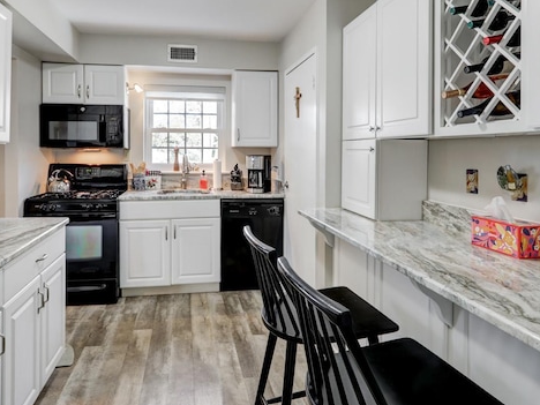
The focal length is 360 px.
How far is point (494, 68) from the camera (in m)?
1.359
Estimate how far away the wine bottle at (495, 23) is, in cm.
133.6
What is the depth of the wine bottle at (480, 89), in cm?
142.2
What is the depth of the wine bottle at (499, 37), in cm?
127.5
